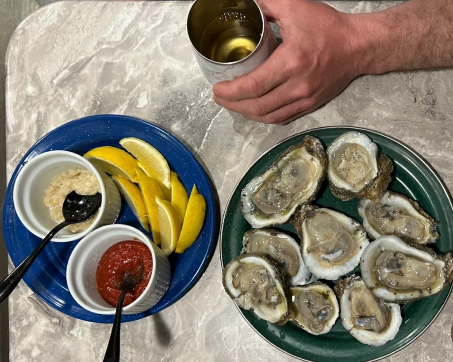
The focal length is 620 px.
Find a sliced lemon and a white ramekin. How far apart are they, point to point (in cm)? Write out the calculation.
Sliced lemon: pixel (151, 202), depth ≈ 64.5 cm
White ramekin: pixel (40, 182), depth ≈ 65.7 cm
Gap in the image plane ≈ 12.0 cm
Depth gap = 65.7 − 64.5 = 1.2 cm
Distance = √(gap in the image plane² + depth gap²) = √(12.0² + 1.2²) = 12.1 cm
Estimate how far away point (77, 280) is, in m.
0.625
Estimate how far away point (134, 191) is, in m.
0.659
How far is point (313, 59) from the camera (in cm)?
60.3
